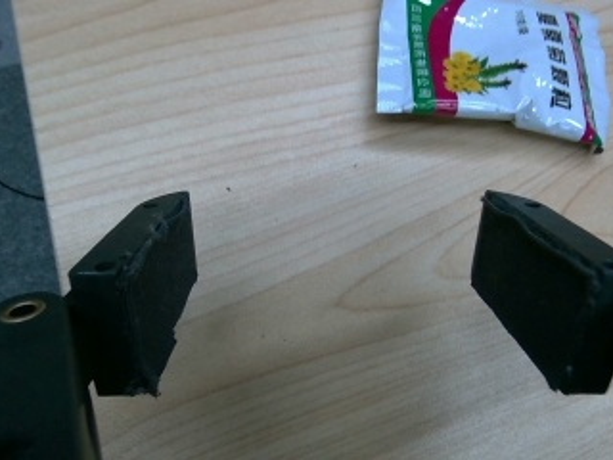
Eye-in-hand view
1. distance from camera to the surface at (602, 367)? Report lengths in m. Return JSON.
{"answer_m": 0.070}
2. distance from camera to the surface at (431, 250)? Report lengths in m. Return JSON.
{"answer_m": 0.122}
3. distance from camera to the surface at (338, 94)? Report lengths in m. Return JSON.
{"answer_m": 0.138}
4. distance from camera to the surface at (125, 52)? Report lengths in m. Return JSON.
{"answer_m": 0.138}
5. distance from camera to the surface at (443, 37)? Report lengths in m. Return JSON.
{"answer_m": 0.141}
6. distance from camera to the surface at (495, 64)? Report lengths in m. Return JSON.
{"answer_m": 0.134}
